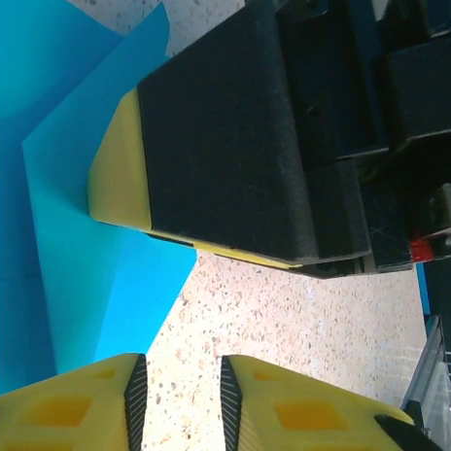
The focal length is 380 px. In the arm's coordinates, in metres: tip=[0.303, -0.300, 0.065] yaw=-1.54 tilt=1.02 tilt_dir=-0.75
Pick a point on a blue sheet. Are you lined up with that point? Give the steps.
Blue sheet: at (86, 289)
Going straight down, the gripper lands at: (69, 351)
Offset right in the image ≈ 0.006 m
Offset up in the image ≈ 0.022 m
Image right, in the arm's axes = (cos(yaw), sin(yaw)) = (cos(-1.54), sin(-1.54)) = (0.031, -1.000)
Image up, in the arm's axes = (-sin(yaw), cos(yaw)) = (1.000, 0.031)
Move = offset right × image right + offset up × image up = 0.006 × (0.031, -1.000) + 0.022 × (1.000, 0.031) = (0.022, -0.005) m
New position = tip + move = (0.303, -0.300) + (0.022, -0.005) = (0.325, -0.305) m
Length of the move = √(0.022² + (-0.005)²) = 0.023 m
Lined up (within 0.02 m)? 0.023 ≥ 0.02, so no
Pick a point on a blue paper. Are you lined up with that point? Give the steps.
Blue paper: at (48, 46)
Going straight down, the gripper lands at: (69, 351)
Offset right in the image ≈ -0.016 m
Offset up in the image ≈ 0.107 m
Image right, in the arm's axes = (cos(yaw), sin(yaw)) = (cos(-1.54), sin(-1.54)) = (0.031, -1.000)
Image up, in the arm's axes = (-sin(yaw), cos(yaw)) = (1.000, 0.031)
Move = offset right × image right + offset up × image up = -0.016 × (0.031, -1.000) + 0.107 × (1.000, 0.031) = (0.107, 0.019) m
New position = tip + move = (0.303, -0.300) + (0.107, 0.019) = (0.410, -0.281) m
Length of the move = √(0.107² + 0.019²) = 0.109 m
Lined up (within 0.02 m)? 0.109 ≥ 0.02, so no
